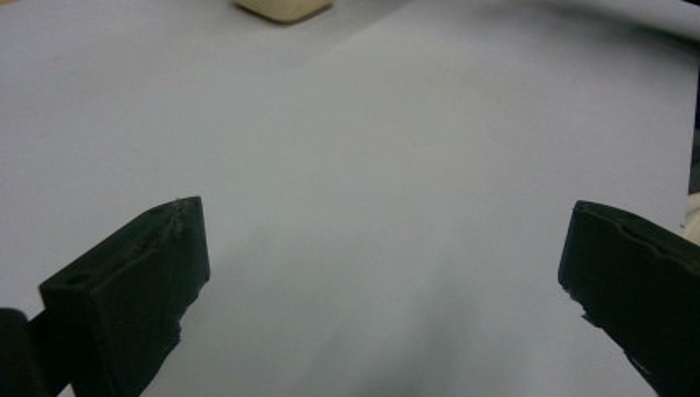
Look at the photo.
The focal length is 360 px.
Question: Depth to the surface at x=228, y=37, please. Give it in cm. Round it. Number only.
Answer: 29

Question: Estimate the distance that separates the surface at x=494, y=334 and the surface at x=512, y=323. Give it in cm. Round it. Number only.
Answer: 1

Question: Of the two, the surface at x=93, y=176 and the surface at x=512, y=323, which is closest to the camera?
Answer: surface at x=512, y=323

